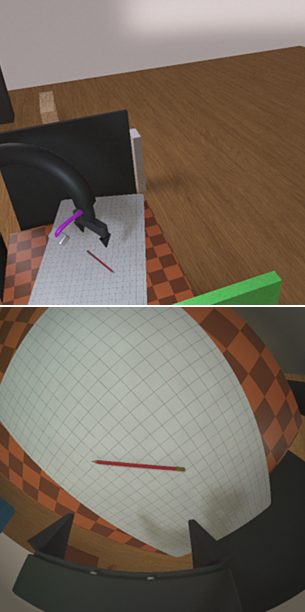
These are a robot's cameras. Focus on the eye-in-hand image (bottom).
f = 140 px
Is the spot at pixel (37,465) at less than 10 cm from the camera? Nope.
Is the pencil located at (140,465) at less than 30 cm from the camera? Yep.
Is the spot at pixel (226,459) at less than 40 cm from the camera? Yep.
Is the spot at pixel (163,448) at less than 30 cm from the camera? Yep.
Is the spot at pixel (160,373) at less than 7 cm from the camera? Nope.
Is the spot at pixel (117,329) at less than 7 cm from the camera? Nope.
